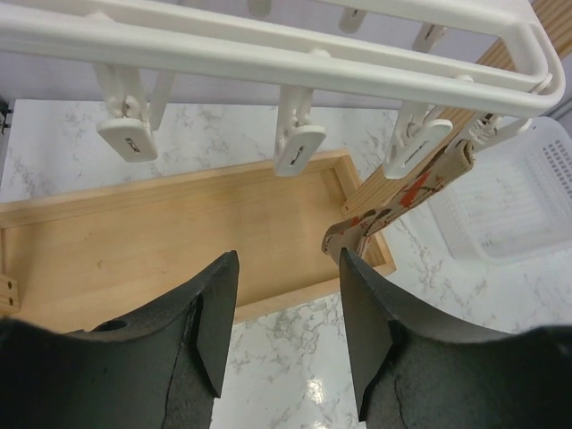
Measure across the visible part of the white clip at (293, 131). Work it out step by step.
True span ≈ 2.1 cm
Edges: (276, 130), (326, 134)
Span in the image = sqrt((326 - 276)^2 + (134 - 130)^2) = 50 px
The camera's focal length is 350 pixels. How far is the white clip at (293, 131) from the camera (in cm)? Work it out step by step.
Depth = focal length * true span / span in the image = 350 * 2.1 / 50 = 14.7 cm
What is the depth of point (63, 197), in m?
0.492
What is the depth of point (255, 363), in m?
0.509
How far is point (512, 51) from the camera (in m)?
0.185
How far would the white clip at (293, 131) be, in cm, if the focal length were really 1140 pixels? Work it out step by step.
Depth = focal length * true span / span in the image = 1140 * 2.1 / 50 = 47.9 cm
